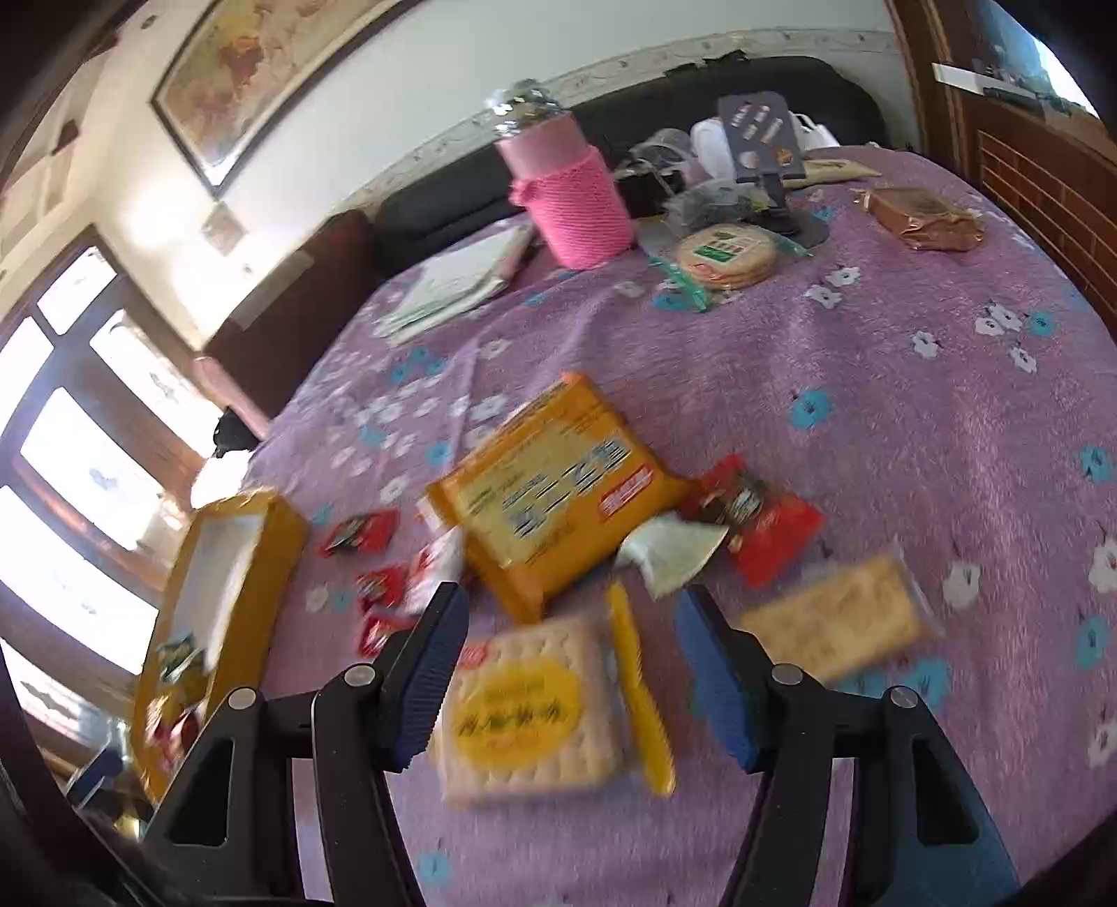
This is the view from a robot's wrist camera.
[request] the yellow packet seen at (556, 489) how wide
[reply] Around 91mm
[request] In this picture, how far from the camera is the yellow packet seen at (556, 489)?
[reply] Around 183mm
[request] What is the depth value of the cloth seen at (933, 398)?
[reply] Around 149mm
